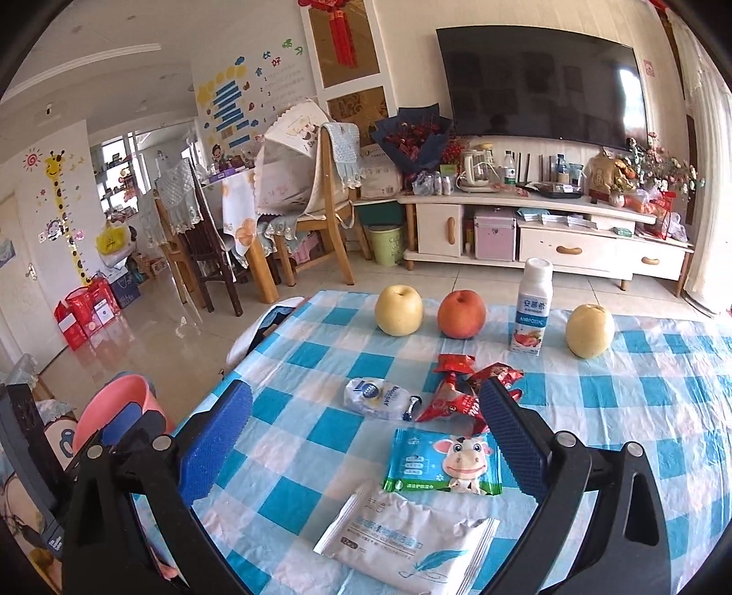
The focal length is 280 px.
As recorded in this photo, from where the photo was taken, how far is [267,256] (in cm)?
166.6

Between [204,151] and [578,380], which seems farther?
[204,151]

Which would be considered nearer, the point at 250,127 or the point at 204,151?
the point at 250,127

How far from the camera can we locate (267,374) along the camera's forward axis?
422mm

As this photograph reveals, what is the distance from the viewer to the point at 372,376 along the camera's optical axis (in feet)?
1.27

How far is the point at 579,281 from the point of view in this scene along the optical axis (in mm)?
1240

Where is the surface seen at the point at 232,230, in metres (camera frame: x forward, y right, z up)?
(1.258, -0.676, 0.362)

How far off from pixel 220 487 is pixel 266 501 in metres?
0.07

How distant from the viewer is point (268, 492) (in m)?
0.25

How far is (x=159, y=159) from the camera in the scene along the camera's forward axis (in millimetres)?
3413

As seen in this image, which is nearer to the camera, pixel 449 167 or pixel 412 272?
pixel 449 167

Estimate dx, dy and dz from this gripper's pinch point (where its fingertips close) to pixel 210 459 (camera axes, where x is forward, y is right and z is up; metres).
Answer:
(-0.058, -0.052, -0.014)

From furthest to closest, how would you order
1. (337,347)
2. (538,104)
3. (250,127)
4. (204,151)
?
(204,151), (250,127), (538,104), (337,347)

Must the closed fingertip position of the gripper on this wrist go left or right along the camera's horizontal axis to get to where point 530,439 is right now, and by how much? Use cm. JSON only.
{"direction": "right", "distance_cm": 4.8}

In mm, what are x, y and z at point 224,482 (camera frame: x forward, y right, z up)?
(256, -173, -216)

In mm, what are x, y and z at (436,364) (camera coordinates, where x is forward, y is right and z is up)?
(387, 98, -87)

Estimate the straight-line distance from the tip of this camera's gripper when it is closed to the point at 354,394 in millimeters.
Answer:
225

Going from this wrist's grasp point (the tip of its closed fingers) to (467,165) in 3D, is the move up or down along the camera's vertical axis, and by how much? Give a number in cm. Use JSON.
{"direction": "up", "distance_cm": 70.5}

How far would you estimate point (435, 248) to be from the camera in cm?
148.8

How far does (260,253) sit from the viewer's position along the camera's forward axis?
1477 mm

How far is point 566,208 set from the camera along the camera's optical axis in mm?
1055

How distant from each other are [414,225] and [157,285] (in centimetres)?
282.2

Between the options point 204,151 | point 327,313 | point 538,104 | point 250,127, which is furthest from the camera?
point 204,151

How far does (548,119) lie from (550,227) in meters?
0.63

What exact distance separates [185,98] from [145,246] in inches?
93.27

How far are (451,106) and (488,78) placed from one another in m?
0.29

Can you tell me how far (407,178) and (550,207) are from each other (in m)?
0.78
